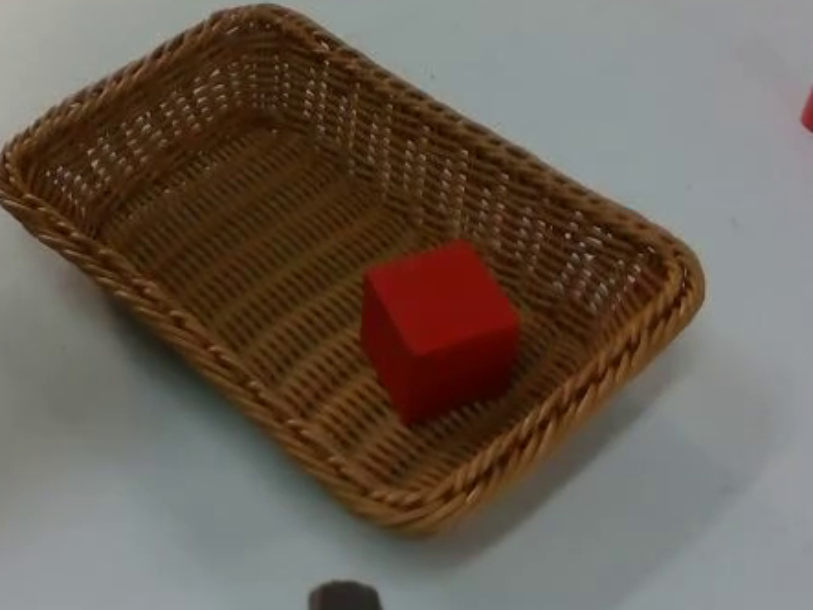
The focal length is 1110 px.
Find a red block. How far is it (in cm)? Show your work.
Pixel: (439, 337)
Edges: (414, 255), (465, 403)
Span in the image = sqrt((465 - 414)^2 + (403 - 255)^2) = 157 px
Real span: about 6.7 cm
Depth = focal length * real span / span in the image = 1110 * 6.7 / 157 = 47.4 cm
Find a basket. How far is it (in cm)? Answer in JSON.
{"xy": [230, 180], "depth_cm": 58.5}
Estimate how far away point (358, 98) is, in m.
0.563
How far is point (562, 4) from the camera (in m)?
0.716
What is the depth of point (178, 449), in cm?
48.6
